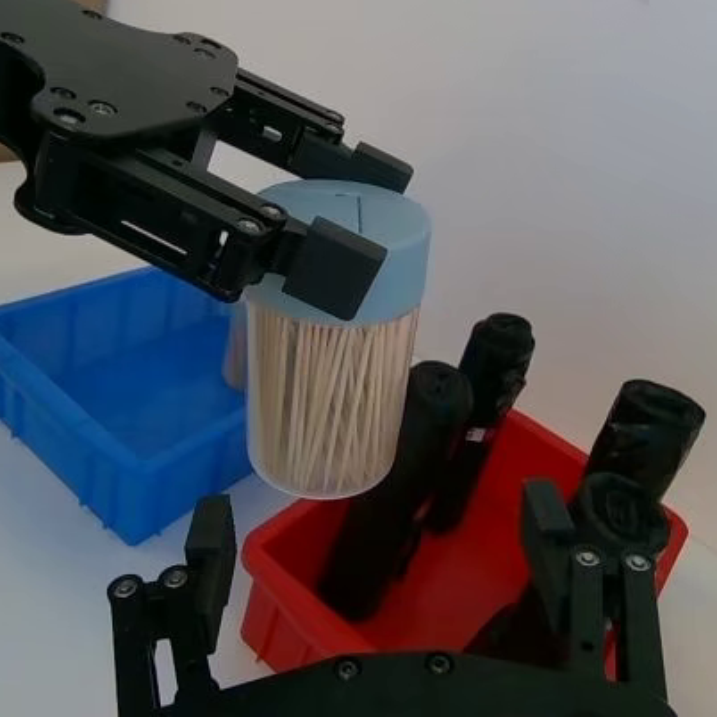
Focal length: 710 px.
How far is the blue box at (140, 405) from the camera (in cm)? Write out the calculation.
True span ≈ 16.0 cm
Endpoints: (18, 437), (225, 383)
Span in pixels = √((225 − 18)² + (437 − 383)²) = 214 px
Distance = focal length × true span ÷ span in pixels = 710 × 16.0 ÷ 214 = 53.1 cm
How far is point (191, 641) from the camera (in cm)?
13.7
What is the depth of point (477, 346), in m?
0.418
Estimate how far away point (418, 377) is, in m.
0.339
